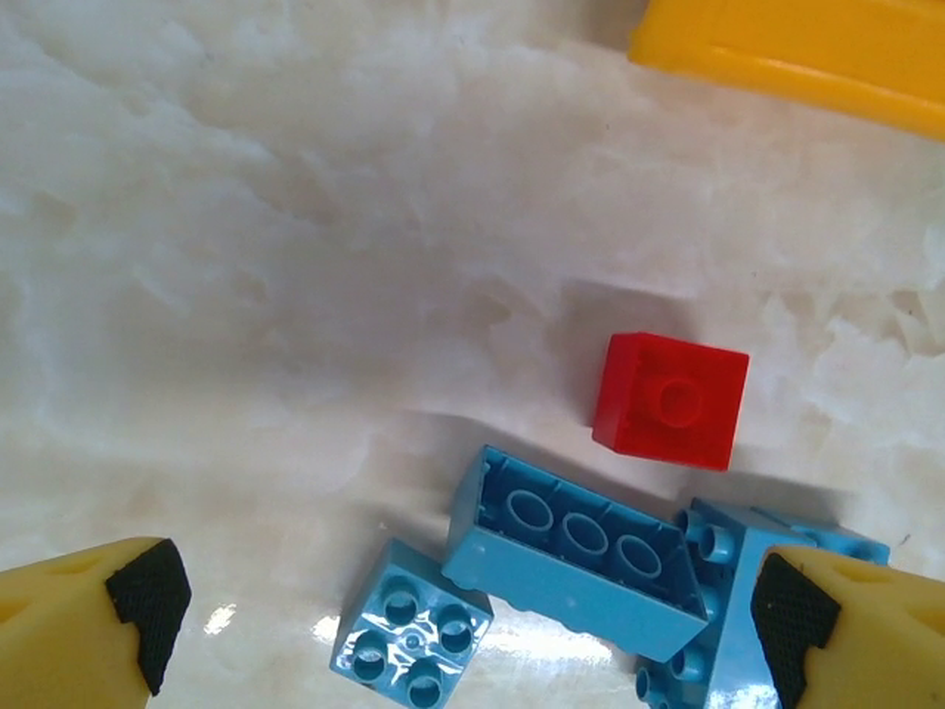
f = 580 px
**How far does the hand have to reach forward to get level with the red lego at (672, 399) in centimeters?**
6.3 centimeters.

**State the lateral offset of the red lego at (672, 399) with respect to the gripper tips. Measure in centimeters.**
Right: 5.4 centimeters.

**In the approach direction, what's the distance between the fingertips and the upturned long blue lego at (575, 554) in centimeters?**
4.1 centimeters.

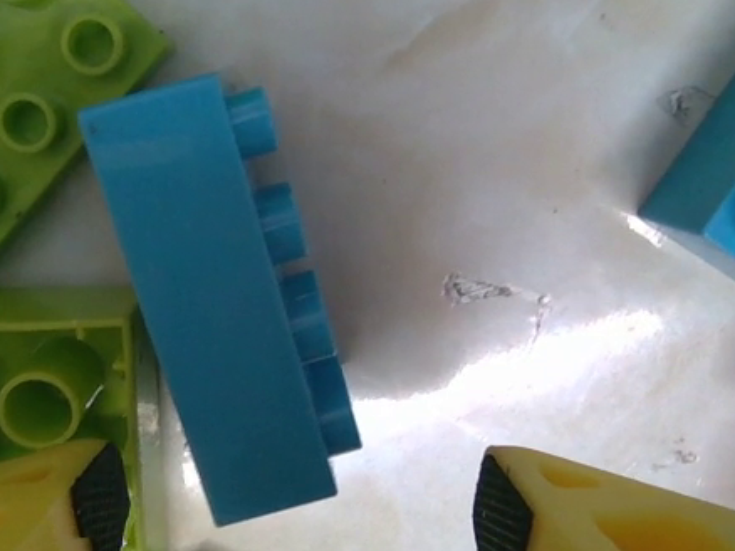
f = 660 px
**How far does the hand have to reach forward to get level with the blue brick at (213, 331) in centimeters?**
0.9 centimeters.

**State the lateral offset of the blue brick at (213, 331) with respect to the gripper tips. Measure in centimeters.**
Left: 1.2 centimeters.

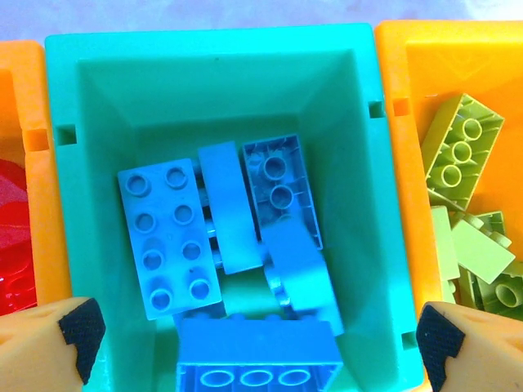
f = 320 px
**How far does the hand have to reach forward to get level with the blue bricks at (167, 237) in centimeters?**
4.4 centimeters.

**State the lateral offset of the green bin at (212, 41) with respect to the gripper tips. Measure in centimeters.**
Left: 1.7 centimeters.

